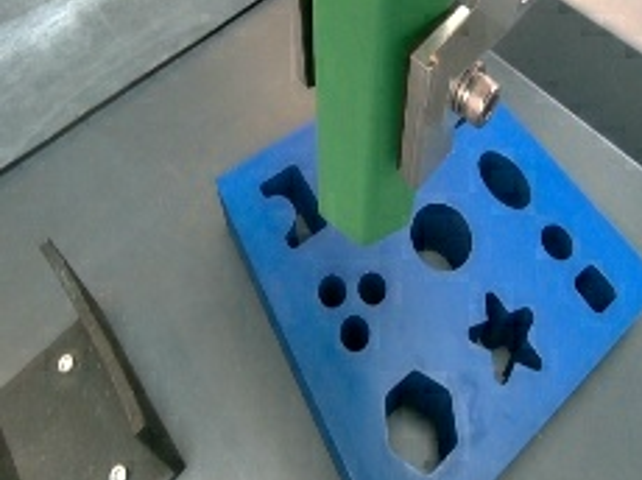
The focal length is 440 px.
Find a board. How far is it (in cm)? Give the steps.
Pixel: (573, 325)
Edge pixels: (296, 370), (611, 226)
Size in the image = sqrt((611 - 296)^2 + (370 - 226)^2) = 346 px
Physical size ≈ 23.5 cm
Distance from the camera = focal length * physical size / size in the image = 440 * 23.5 / 346 = 29.9 cm
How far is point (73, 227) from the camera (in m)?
0.362
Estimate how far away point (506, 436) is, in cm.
24.7
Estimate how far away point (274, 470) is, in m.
0.281
